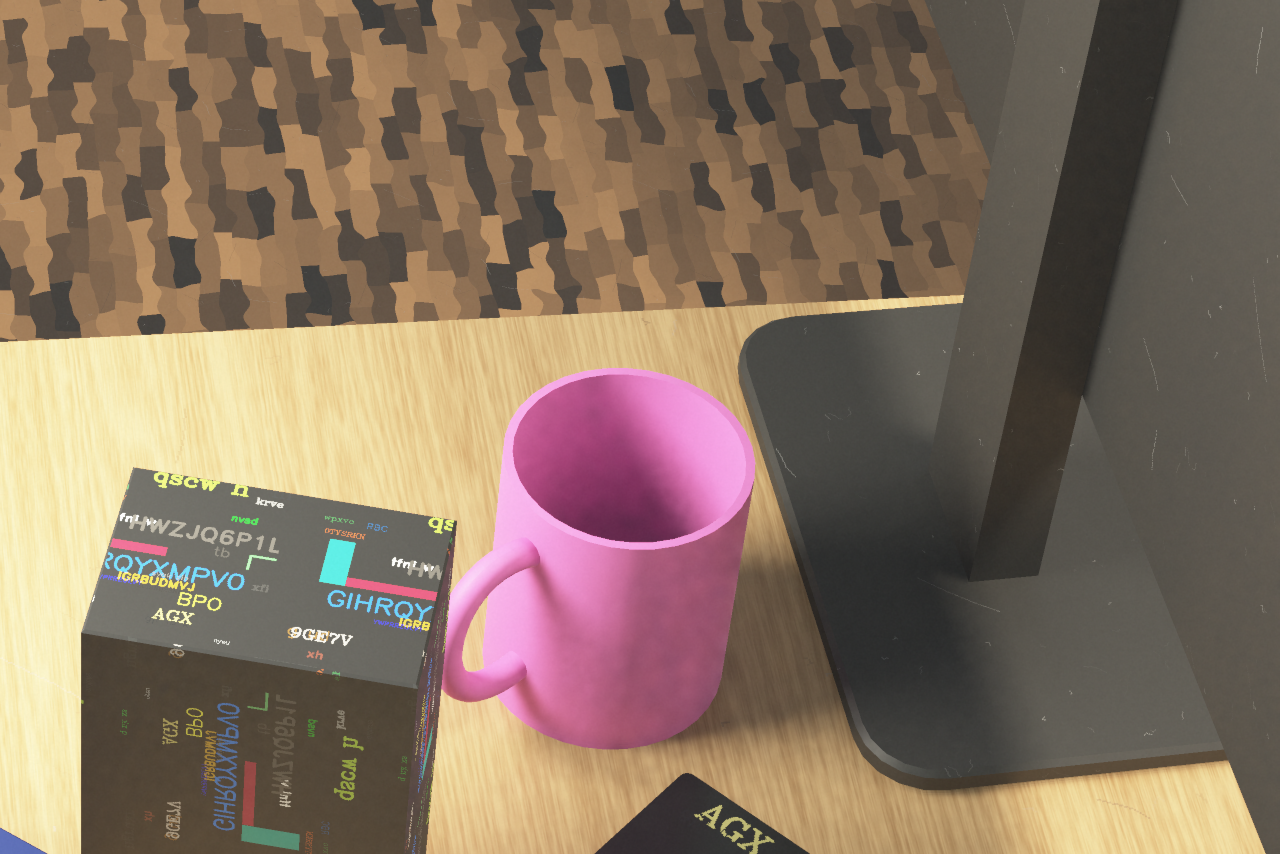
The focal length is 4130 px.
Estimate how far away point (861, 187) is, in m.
2.935
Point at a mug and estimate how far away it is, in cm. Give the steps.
Position in the image: (597, 601)
Edges: (568, 743), (630, 368)
Size in pixels = √((630 − 568)² + (743 − 368)²) = 380 px
Physical size ≈ 12.5 cm
Depth = focal length × physical size ÷ size in pixels = 4130 × 12.5 ÷ 380 = 135.9 cm
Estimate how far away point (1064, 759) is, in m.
1.367
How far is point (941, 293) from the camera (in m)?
2.865
